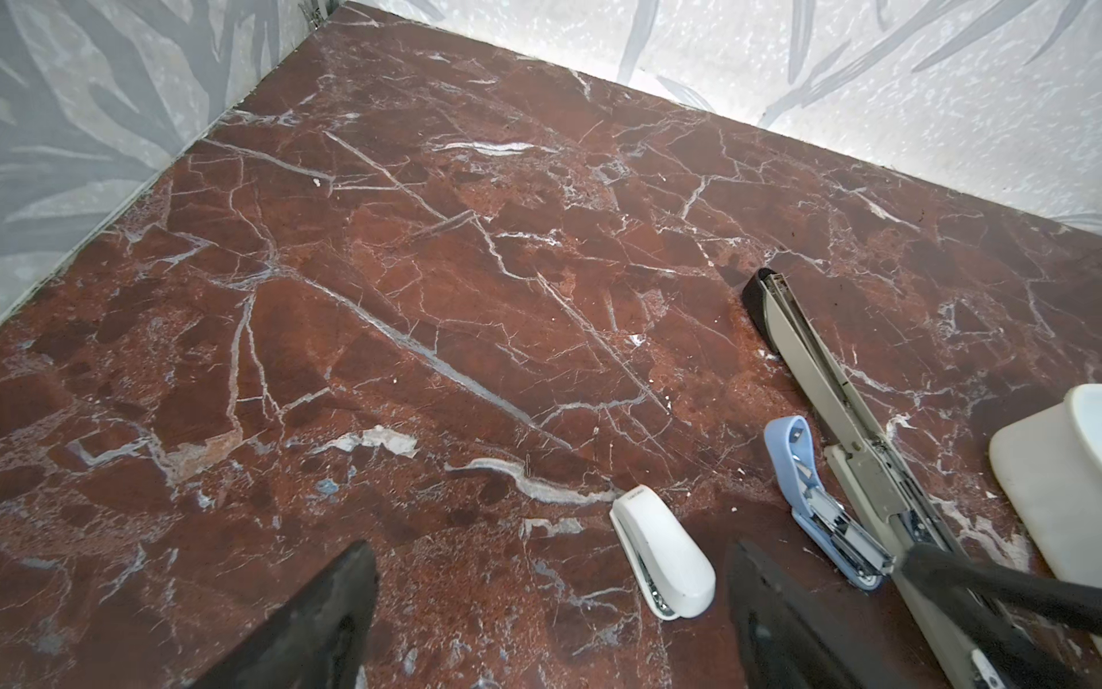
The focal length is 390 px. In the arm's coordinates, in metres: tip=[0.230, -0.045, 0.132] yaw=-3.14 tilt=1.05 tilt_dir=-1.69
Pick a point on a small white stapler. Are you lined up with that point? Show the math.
Small white stapler: at (662, 554)
Going straight down, the gripper lands at: (494, 588)
Gap right in the picture ≈ 0.079 m
Gap up in the picture ≈ 0.013 m
Picture right, in the arm's axes = (cos(yaw), sin(yaw)) = (cos(-3.14), sin(-3.14)) = (-1.000, -0.002)
Picture up, in the arm's axes = (-sin(yaw), cos(yaw)) = (0.002, -1.000)
Move = gap right × picture right + gap up × picture up = 0.079 × (-1.000, -0.002) + 0.013 × (0.002, -1.000) = (-0.079, -0.013) m
New position = tip + move = (0.230, -0.045) + (-0.079, -0.013) = (0.151, -0.058) m
Distance to move = √((-0.079)² + (-0.013)²) = 0.080 m
Lined up (within 0.02 m)? 0.080 ≥ 0.02, so no
